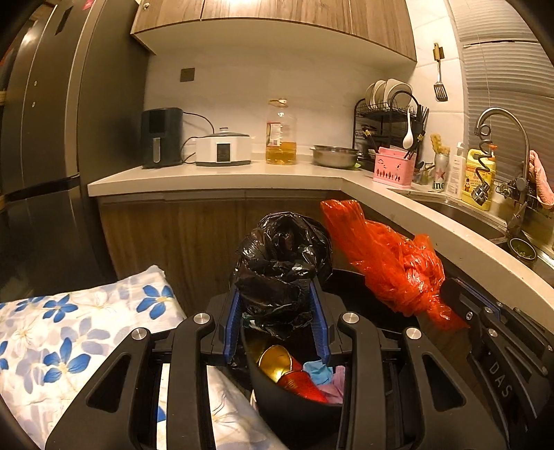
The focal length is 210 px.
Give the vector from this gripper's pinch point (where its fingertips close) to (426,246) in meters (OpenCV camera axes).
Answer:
(0.141, -0.016, 0.033)

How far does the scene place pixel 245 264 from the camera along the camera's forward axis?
0.367ft

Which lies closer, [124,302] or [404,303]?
[404,303]

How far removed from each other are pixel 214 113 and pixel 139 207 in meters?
0.714

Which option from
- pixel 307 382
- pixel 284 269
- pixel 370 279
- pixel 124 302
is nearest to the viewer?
pixel 284 269

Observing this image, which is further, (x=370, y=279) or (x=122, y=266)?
(x=122, y=266)

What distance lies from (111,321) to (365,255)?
0.399m

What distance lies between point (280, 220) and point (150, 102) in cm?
135.1

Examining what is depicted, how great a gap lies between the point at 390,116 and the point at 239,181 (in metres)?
0.813

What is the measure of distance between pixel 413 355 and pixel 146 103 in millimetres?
1459

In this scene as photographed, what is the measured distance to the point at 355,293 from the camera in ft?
1.059

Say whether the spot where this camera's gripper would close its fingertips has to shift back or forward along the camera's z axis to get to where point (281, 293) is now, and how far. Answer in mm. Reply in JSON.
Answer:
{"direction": "back", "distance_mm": 27}

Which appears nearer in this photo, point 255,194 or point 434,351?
point 434,351

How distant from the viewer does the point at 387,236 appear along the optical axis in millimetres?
151

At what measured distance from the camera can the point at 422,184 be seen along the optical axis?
882mm

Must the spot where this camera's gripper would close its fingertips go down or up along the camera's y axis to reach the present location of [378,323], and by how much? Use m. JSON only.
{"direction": "down", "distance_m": 0.113}

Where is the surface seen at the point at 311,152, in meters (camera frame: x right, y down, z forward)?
(0.215, -0.452, 1.233)

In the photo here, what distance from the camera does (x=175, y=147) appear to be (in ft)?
3.040

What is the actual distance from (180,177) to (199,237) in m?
0.231

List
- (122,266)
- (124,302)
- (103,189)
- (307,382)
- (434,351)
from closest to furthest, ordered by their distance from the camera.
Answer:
(434,351) → (307,382) → (124,302) → (103,189) → (122,266)

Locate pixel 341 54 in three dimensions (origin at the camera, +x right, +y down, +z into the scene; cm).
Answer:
(40.0, -105.8, 94.9)

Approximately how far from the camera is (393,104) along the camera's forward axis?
2.738 ft

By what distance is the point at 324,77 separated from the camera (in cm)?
107.4

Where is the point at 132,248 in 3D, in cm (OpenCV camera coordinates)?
(-58.5, 8.7, 72.6)

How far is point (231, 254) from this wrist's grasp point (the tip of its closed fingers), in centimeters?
69.6

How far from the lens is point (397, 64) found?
0.885 meters

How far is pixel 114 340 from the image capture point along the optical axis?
229mm
